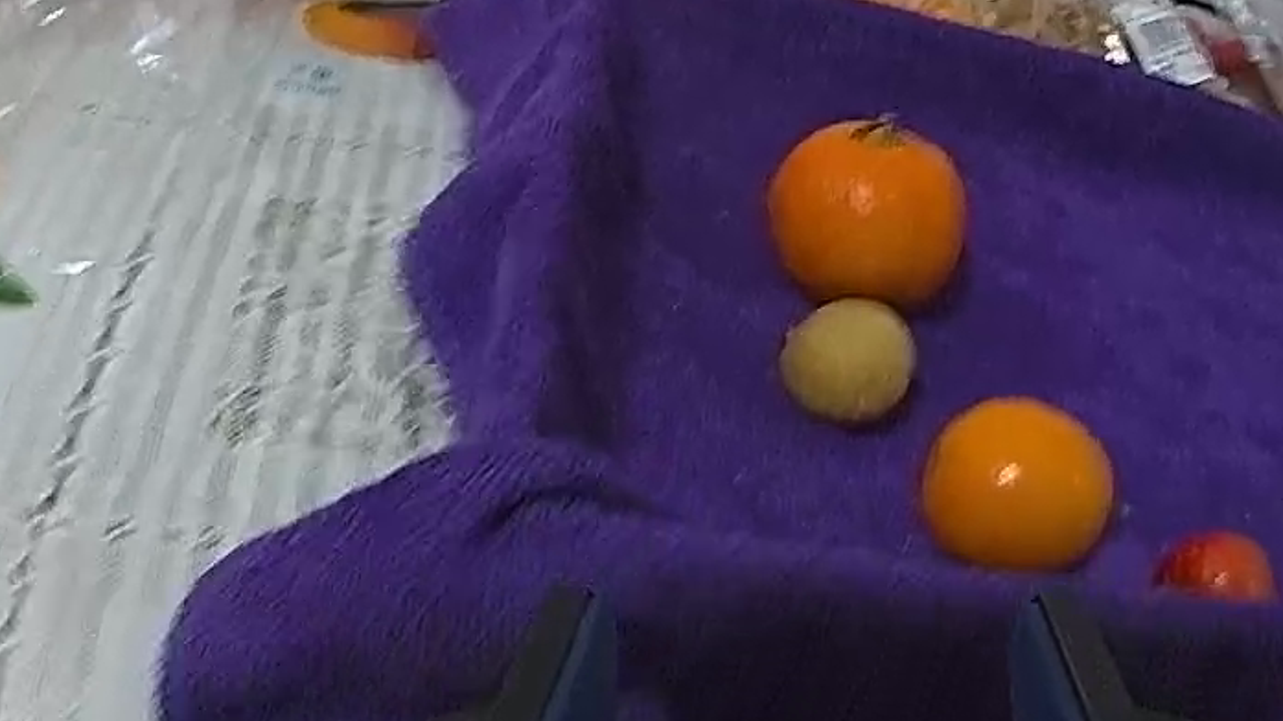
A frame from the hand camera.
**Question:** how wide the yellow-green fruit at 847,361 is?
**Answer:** About 0.025m.

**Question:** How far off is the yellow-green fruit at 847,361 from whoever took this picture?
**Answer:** About 0.210m.

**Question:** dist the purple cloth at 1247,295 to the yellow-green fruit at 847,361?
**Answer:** About 0.159m.

